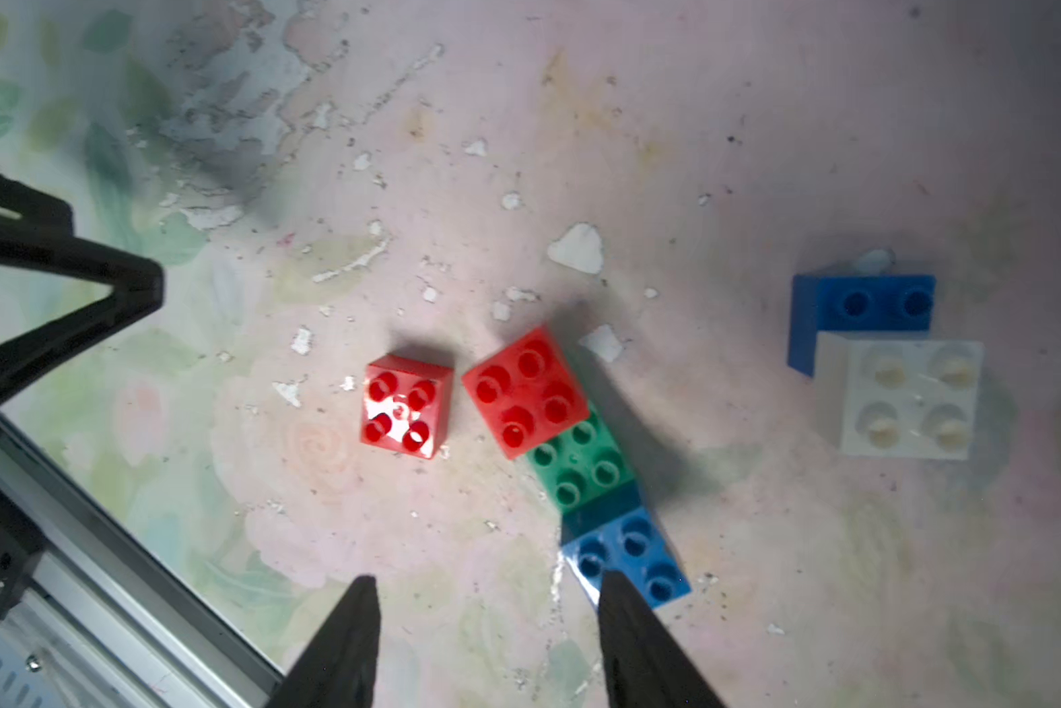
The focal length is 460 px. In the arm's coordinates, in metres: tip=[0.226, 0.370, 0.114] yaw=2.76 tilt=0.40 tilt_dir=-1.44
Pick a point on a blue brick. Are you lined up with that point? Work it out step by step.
Blue brick: pixel (832, 303)
Where the gripper would land: (517, 458)
Error right in the image ≈ 0.098 m
Error up in the image ≈ 0.053 m
Image right, in the arm's axes = (cos(yaw), sin(yaw)) = (cos(2.76), sin(2.76)) = (-0.928, 0.372)
Image up, in the arm's axes = (-sin(yaw), cos(yaw)) = (-0.372, -0.928)
Move = error right × image right + error up × image up = 0.098 × (-0.928, 0.372) + 0.053 × (-0.372, -0.928) = (-0.111, -0.013) m
Goal = tip + move = (0.226, 0.370) + (-0.111, -0.013) = (0.115, 0.357) m
Distance to move = √((-0.111)² + (-0.013)²) = 0.112 m
Lined up (within 0.02 m)? 0.112 ≥ 0.02, so no
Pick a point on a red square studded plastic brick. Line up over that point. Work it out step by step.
Red square studded plastic brick: pixel (527, 395)
Where the gripper would land: (517, 458)
Error right in the image ≈ 0.003 m
Error up in the image ≈ 0.022 m
Image right, in the arm's axes = (cos(yaw), sin(yaw)) = (cos(2.76), sin(2.76)) = (-0.928, 0.372)
Image up, in the arm's axes = (-sin(yaw), cos(yaw)) = (-0.372, -0.928)
Move = error right × image right + error up × image up = 0.003 × (-0.928, 0.372) + 0.022 × (-0.372, -0.928) = (-0.011, -0.019) m
Goal = tip + move = (0.226, 0.370) + (-0.011, -0.019) = (0.215, 0.351) m
Distance to move = √((-0.011)² + (-0.019)²) = 0.022 m
Lined up before the move (within 0.02 m)? 0.022 ≥ 0.02, so no
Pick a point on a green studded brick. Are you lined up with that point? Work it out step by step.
Green studded brick: pixel (581, 465)
Where the gripper would land: (517, 458)
Error right in the image ≈ 0.022 m
Error up in the image ≈ -0.004 m
Image right, in the arm's axes = (cos(yaw), sin(yaw)) = (cos(2.76), sin(2.76)) = (-0.928, 0.372)
Image up, in the arm's axes = (-sin(yaw), cos(yaw)) = (-0.372, -0.928)
Move = error right × image right + error up × image up = 0.022 × (-0.928, 0.372) + (-0.004) × (-0.372, -0.928) = (-0.019, 0.012) m
Goal = tip + move = (0.226, 0.370) + (-0.019, 0.012) = (0.207, 0.382) m
Distance to move = √((-0.019)² + 0.012²) = 0.022 m
Lined up (within 0.02 m)? 0.022 ≥ 0.02, so no
